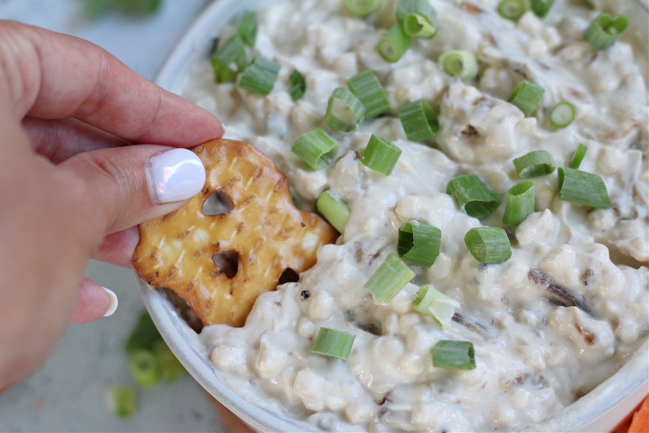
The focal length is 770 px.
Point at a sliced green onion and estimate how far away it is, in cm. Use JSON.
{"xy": [473, 196], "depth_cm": 21.0}
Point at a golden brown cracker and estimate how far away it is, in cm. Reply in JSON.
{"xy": [230, 230], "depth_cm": 21.1}
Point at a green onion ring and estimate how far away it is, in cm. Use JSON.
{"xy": [488, 244], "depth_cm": 19.7}
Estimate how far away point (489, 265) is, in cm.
20.0
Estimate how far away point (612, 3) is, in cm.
24.9
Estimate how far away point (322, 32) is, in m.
0.245
